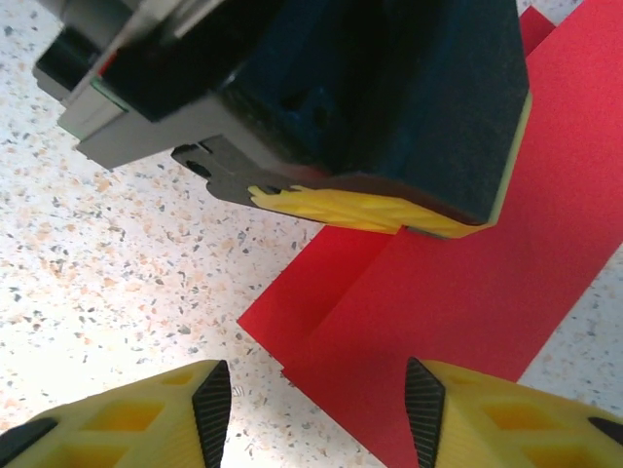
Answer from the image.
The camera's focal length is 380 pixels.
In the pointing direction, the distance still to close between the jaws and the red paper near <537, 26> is 130 mm.
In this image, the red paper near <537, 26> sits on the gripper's right.
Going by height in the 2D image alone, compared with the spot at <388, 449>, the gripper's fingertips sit higher.
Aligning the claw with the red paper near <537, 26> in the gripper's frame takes 101 mm right and 82 mm up.
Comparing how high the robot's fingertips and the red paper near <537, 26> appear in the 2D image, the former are lower.
